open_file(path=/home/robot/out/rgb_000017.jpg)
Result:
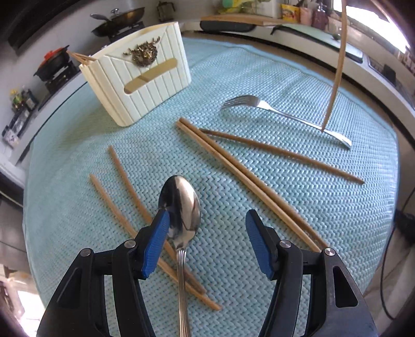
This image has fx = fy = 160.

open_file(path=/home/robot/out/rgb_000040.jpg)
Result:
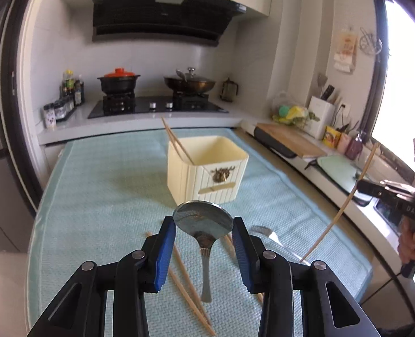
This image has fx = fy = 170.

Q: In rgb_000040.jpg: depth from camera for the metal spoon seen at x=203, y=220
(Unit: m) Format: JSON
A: {"estimate_m": 0.125}
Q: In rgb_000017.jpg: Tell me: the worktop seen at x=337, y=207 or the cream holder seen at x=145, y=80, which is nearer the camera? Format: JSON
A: {"estimate": "worktop"}
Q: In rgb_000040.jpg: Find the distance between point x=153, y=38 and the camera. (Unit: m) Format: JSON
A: {"estimate_m": 0.879}
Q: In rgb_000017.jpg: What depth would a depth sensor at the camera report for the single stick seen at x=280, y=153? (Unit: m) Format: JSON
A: {"estimate_m": 0.169}
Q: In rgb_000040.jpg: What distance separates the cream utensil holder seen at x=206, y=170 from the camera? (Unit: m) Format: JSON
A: {"estimate_m": 0.337}
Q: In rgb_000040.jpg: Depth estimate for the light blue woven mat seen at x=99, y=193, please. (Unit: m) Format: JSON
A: {"estimate_m": 0.381}
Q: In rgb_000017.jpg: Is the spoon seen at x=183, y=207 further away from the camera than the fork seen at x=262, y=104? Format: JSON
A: {"estimate": false}
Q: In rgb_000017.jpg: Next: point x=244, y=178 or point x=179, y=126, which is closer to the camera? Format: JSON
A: {"estimate": "point x=244, y=178"}
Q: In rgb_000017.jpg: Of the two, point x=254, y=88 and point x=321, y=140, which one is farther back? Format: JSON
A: {"estimate": "point x=254, y=88"}
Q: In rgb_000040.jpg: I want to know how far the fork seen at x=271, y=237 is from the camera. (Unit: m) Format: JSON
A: {"estimate_m": 0.357}
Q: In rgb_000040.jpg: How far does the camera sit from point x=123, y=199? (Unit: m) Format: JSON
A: {"estimate_m": 0.379}
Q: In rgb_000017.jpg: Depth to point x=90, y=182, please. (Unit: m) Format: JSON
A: {"estimate_m": 0.190}
